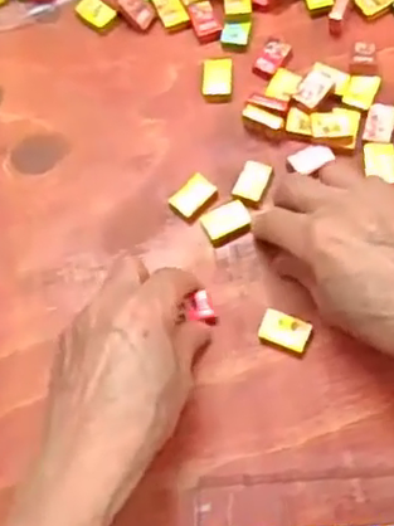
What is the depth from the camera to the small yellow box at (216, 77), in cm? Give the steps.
Edge pixels: (216, 58), (216, 101)
Actual size across the line of sight ≈ 2.7 cm
Size in pixels = 101 - 58 = 43 px
Focal length ≈ 760 px
Distance from the camera = focal length * actual size / size in pixels = 760 * 2.7 / 43 = 47.7 cm
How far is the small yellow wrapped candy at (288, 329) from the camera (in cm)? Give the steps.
Edge pixels: (260, 322), (309, 341)
Actual size across the line of sight ≈ 2.9 cm
Size in pixels = sqrt((309 - 260)^2 + (341 - 322)^2) = 53 px
Distance from the camera = focal length * actual size / size in pixels = 760 * 2.9 / 53 = 41.6 cm
